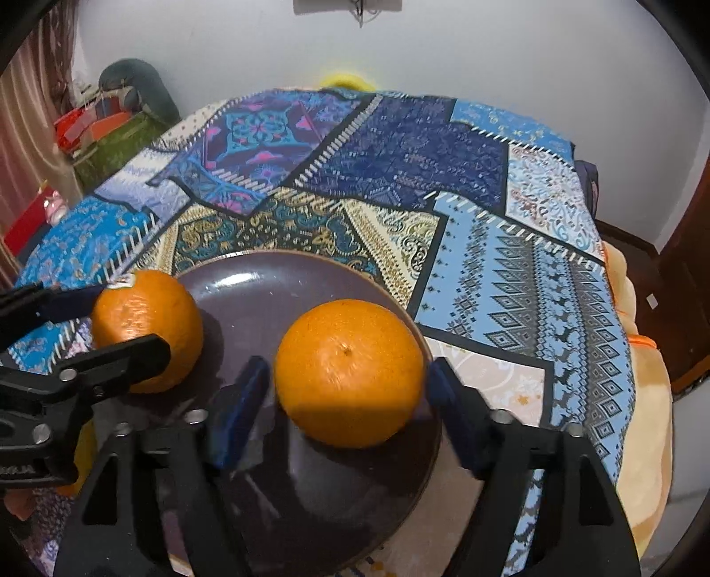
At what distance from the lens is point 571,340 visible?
136mm

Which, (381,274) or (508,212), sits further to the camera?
(508,212)

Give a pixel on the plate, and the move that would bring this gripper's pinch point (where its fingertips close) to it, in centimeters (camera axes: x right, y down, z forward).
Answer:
[266, 289], offset (-5.1, -4.0, 3.8)

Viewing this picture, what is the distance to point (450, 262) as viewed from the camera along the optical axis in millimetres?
189

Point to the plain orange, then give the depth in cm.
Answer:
(349, 373), 9.3 cm

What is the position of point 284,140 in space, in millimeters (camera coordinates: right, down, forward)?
(-78, -193, 299)

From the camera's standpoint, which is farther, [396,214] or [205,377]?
[396,214]

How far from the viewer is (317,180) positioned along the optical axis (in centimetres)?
25.6

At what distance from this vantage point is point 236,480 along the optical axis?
4.02 inches

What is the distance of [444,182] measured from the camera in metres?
0.229

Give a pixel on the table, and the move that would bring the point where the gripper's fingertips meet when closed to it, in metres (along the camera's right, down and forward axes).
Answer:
(510, 266), offset (0.124, -0.057, 0.053)

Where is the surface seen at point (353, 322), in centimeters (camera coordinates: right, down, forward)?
(0.3, 1.1, 10.5)

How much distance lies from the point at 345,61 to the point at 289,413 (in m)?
1.187

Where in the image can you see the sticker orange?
(147, 329)

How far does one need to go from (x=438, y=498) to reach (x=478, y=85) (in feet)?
4.005

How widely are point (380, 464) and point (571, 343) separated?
14.3 cm

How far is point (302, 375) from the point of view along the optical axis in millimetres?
97

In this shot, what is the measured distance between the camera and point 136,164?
29.3 centimetres

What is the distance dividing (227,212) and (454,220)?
0.204 metres

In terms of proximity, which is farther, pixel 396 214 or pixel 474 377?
pixel 396 214

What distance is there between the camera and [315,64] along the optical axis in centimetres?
81.4
